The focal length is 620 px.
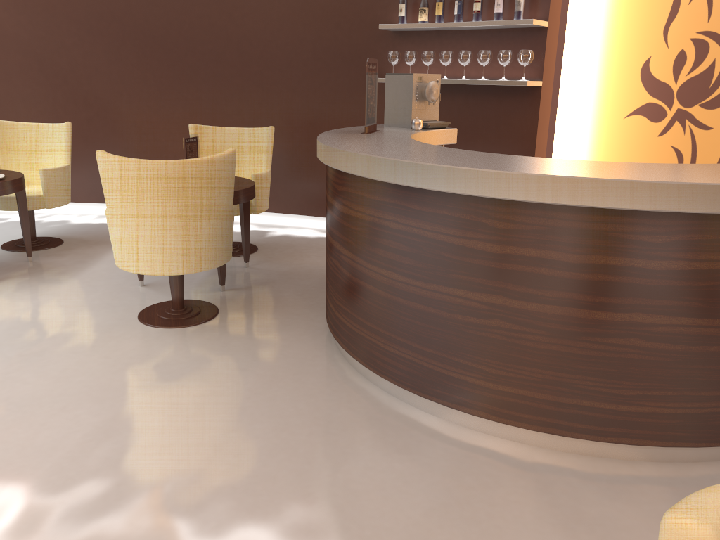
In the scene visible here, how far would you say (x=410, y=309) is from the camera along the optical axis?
8.67 feet

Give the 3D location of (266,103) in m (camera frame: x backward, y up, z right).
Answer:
(-5.94, 1.59, -0.89)

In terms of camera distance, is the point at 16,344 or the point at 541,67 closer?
the point at 16,344

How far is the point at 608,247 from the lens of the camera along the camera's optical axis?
85.8 inches

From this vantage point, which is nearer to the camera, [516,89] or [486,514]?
[486,514]

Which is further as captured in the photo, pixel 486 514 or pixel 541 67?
pixel 541 67

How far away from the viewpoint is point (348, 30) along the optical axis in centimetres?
551

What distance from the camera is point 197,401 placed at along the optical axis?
2.80 meters

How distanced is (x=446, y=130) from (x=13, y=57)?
4655 mm

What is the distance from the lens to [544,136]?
4.96 m

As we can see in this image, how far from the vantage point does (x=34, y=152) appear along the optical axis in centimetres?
539

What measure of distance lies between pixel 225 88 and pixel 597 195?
4678mm

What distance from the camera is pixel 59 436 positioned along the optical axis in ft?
8.23

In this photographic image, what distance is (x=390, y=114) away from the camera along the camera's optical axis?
4138 millimetres

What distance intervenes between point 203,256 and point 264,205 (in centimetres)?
164

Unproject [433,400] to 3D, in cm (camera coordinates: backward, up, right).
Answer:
(-266, -56, 31)

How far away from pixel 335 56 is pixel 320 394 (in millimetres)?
3697

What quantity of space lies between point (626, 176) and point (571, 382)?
2.57 feet

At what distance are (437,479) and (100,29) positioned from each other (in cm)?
559

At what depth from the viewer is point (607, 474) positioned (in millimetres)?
2337

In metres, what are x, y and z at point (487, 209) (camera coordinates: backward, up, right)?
(-2.31, 0.22, 0.47)

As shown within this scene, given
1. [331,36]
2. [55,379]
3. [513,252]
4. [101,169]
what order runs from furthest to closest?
1. [331,36]
2. [101,169]
3. [55,379]
4. [513,252]

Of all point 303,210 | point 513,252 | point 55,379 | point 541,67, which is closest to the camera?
point 513,252
